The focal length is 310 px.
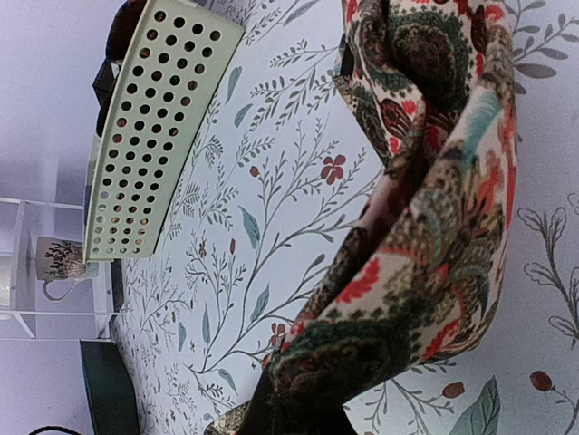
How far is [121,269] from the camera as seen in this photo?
0.511 metres

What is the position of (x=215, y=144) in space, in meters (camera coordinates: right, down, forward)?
(-0.058, -0.057, 0.232)

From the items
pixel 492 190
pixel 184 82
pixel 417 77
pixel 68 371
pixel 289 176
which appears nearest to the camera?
pixel 492 190

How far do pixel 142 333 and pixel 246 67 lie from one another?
14.30 inches

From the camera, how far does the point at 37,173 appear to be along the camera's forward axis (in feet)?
1.601

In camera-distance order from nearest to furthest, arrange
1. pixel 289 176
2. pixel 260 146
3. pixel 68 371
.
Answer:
pixel 289 176
pixel 260 146
pixel 68 371

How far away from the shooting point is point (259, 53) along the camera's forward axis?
195 millimetres

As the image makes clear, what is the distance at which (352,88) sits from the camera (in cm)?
11.8

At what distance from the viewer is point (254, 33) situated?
20.6cm

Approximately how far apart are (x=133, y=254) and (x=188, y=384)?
15.6 centimetres

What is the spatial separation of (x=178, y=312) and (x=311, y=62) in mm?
239

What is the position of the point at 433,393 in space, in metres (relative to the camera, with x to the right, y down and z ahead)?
(0.051, 0.062, 0.089)

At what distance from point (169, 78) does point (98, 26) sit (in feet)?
0.834

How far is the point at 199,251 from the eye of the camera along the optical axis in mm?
237

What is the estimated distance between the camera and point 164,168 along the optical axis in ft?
0.872

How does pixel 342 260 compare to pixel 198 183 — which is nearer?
pixel 342 260

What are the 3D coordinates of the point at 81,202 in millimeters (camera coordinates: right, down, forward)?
(-486, -34, 609)

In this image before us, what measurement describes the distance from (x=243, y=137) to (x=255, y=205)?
0.050 meters

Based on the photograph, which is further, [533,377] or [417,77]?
[417,77]

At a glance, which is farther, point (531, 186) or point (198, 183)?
point (198, 183)

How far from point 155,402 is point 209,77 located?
39.9 centimetres

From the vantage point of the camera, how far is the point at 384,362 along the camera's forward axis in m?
0.060

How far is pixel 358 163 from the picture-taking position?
12.5 centimetres
